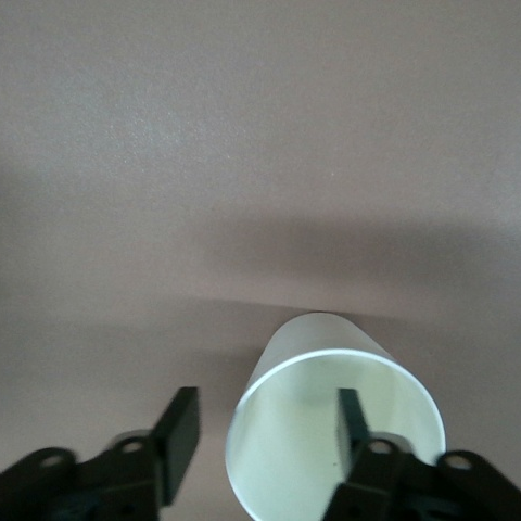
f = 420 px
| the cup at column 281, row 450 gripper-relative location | 0.5 cm to the right; 2.4 cm down; 2.4 cm forward |
